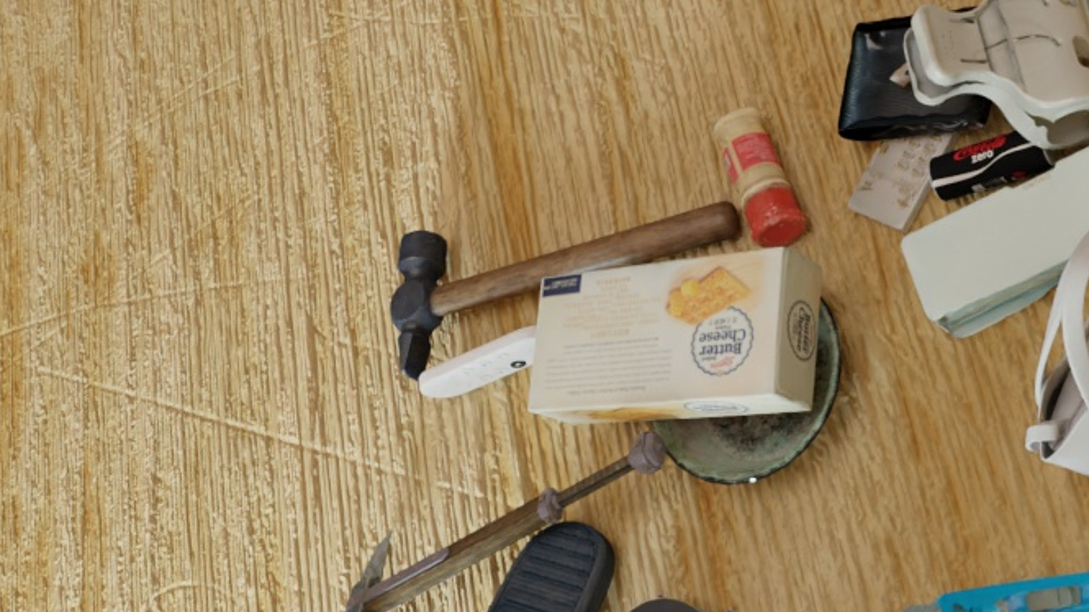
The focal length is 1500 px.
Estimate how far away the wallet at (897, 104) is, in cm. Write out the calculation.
Endpoints: (839, 105), (991, 105)
Physical span ≈ 10.6 cm
Apparent span = 991 - 839 = 152 px
Depth = focal length × physical span / apparent span = 1500 × 10.6 / 152 = 104.6 cm
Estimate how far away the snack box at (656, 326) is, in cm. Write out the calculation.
Endpoints: (534, 343), (818, 330)
Physical span ≈ 19.9 cm
Apparent span = √((818 - 534)² + (343 - 330)²) = 284 px
Depth = focal length × physical span / apparent span = 1500 × 19.9 / 284 = 105.1 cm
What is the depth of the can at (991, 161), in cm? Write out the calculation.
Endpoints: (930, 182), (1045, 150)
Physical span ≈ 8.0 cm
Apparent span = √((1045 - 930)² + (182 - 150)²) = 119 px
Depth = focal length × physical span / apparent span = 1500 × 8.0 / 119 = 100.8 cm
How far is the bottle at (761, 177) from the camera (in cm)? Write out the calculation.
Endpoints: (730, 111), (789, 245)
Physical span ≈ 10.8 cm
Apparent span = √((789 - 730)² + (245 - 111)²) = 146 px
Depth = focal length × physical span / apparent span = 1500 × 10.8 / 146 = 111.0 cm
